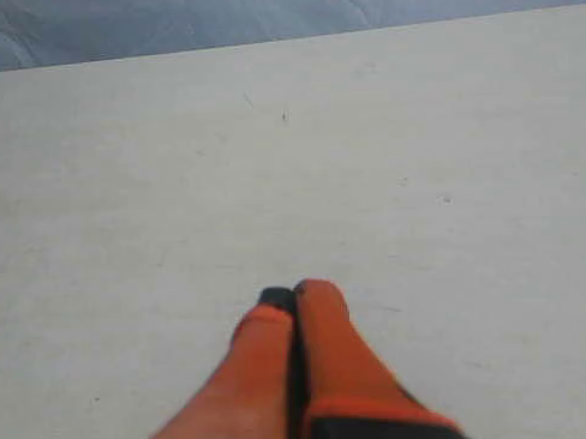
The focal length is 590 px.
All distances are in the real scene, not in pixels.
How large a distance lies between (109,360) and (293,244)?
129 mm

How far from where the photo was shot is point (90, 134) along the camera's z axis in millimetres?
537

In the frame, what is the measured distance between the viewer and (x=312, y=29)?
26.40 inches

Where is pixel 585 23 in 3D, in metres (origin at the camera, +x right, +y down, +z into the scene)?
(0.269, -0.181, 0.538)

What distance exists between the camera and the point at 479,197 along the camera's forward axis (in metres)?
0.387

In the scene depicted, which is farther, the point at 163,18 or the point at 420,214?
the point at 163,18

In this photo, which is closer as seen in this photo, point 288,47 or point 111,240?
point 111,240

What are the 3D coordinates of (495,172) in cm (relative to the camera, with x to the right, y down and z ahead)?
(13.8, -3.2, 40.4)

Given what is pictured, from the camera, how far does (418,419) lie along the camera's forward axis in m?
0.075

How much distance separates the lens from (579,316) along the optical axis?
0.309 metres

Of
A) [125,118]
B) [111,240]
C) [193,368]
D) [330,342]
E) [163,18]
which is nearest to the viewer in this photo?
[330,342]

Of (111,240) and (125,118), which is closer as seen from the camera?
(111,240)

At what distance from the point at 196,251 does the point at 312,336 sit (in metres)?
0.309

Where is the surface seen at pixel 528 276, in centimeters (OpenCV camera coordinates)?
(13.0, 3.1, 33.3)

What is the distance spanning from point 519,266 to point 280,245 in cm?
14.4

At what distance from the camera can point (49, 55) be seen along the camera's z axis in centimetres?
74.1

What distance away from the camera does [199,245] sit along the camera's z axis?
0.402m

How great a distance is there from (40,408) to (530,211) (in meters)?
0.304

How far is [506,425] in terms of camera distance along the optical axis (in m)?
0.274

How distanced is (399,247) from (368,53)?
274 millimetres

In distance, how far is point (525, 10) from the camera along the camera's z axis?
626 millimetres

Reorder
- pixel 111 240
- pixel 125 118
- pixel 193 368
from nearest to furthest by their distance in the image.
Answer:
pixel 193 368 < pixel 111 240 < pixel 125 118

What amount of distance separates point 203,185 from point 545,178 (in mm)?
242
